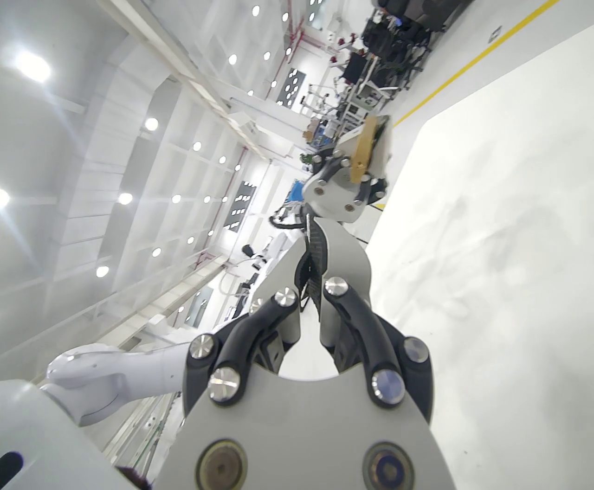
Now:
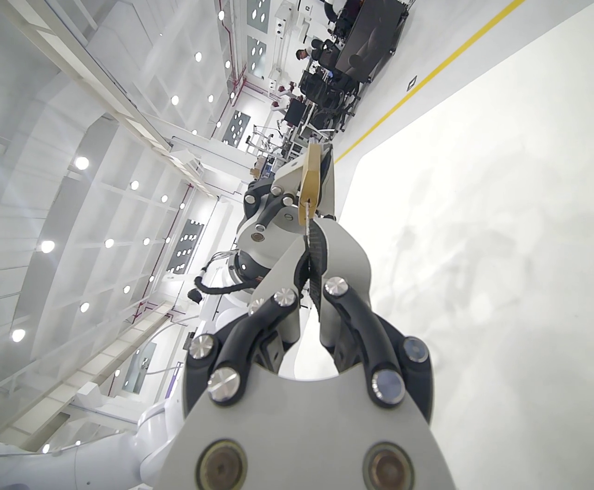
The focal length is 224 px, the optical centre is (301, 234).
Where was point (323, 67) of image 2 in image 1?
[390, 14]
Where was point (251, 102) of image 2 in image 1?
[308, 58]
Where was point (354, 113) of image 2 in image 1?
[423, 68]
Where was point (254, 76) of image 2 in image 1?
[312, 28]
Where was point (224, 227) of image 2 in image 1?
[275, 189]
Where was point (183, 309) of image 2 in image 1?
[236, 262]
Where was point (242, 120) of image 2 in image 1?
[297, 78]
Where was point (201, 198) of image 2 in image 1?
[254, 160]
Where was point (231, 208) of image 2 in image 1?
[282, 171]
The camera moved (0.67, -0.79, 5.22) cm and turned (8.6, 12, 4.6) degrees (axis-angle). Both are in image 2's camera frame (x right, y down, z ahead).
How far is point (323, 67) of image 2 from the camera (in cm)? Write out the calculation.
Same point in image 1: (390, 14)
Lens distortion: too large to triangulate
Depth by eye ≈ 368.1 cm
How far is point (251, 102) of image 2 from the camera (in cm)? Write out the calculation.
Same point in image 1: (308, 58)
Lens distortion: too large to triangulate
Depth by eye ≈ 630.7 cm
